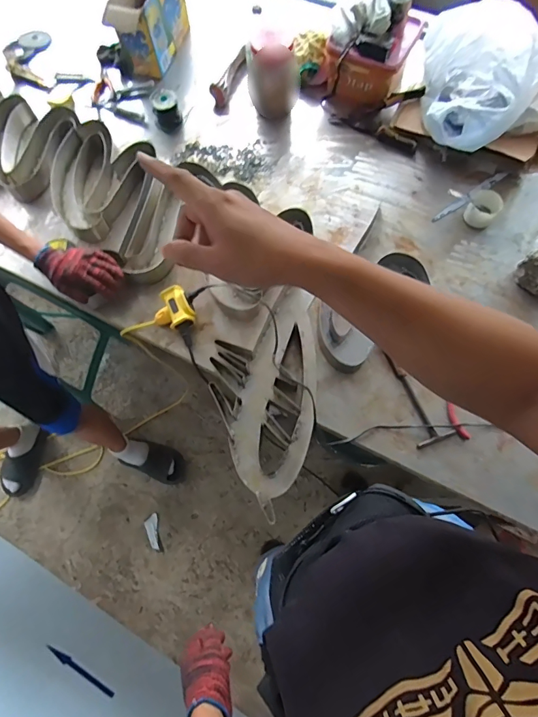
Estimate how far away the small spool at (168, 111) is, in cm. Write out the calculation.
Edge pixels: (160, 89), (172, 133)
Physical size ≈ 11.8 cm
Size in the image = √((172 − 160)² + (133 − 89)²) = 46 px
Focal length ≈ 410 px
Distance from the camera = focal length × physical size / size in the image = 410 × 11.8 / 46 = 105.2 cm
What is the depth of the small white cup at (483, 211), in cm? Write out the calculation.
Edge pixels: (464, 209), (502, 209)
Physical size ≈ 8.6 cm
Size in the image = 502 − 464 = 38 px
Distance from the camera = focal length × physical size / size in the image = 410 × 8.6 / 38 = 92.8 cm
